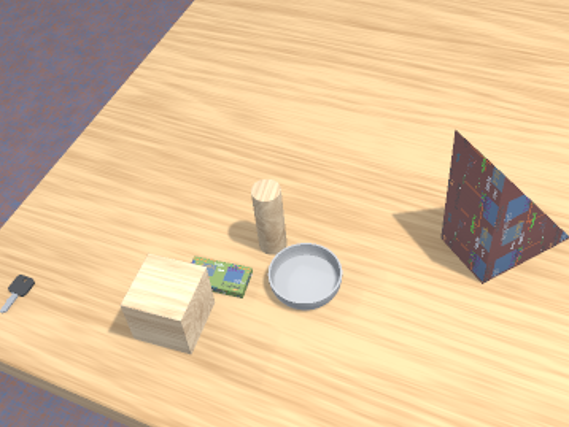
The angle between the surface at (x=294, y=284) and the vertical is 90°.
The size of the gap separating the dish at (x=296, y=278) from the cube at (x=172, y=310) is 2.2 inches.
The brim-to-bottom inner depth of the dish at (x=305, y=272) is 0.6 inches.
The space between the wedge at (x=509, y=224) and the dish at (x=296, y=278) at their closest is 4.3 inches.
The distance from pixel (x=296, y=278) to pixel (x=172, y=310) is 5.4 inches.
